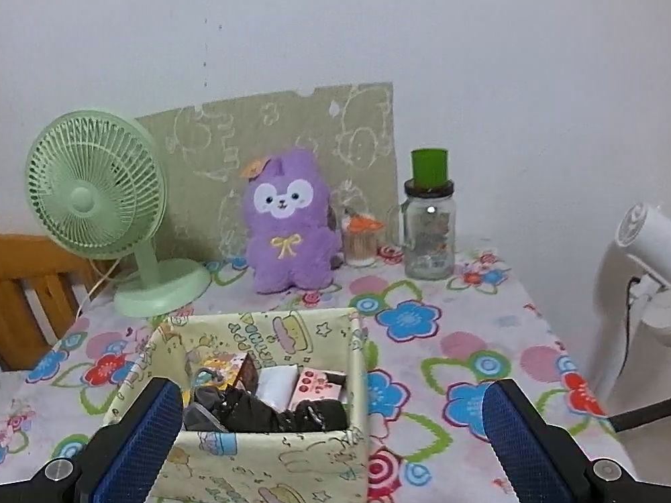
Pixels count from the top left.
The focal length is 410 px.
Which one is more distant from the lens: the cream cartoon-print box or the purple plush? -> The purple plush
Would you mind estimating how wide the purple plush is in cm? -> 12.6 cm
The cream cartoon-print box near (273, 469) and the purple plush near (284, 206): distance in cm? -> 41.9 cm
